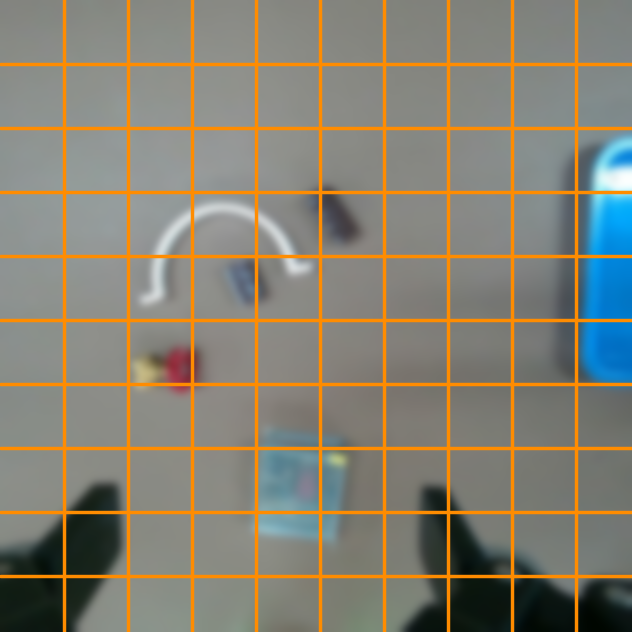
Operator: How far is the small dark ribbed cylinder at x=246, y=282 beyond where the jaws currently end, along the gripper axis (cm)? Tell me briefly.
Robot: Something like 41.1 centimetres.
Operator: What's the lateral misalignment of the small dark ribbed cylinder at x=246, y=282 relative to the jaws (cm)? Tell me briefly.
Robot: It comes to 5.1 centimetres to the left.
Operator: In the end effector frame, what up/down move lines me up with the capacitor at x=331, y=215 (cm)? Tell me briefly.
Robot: Shift 14.3 centimetres up to line up.
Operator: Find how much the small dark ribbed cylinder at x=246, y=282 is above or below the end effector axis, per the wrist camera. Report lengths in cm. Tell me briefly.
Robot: Just 7.0 centimetres up.
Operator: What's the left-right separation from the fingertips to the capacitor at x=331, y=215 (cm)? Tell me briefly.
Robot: It comes to 4.1 centimetres to the right.
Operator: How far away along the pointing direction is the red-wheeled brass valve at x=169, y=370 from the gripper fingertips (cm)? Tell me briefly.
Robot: 40.9 centimetres forward.
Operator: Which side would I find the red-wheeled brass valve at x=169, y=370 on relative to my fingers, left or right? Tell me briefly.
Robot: Pretty sure it's left.
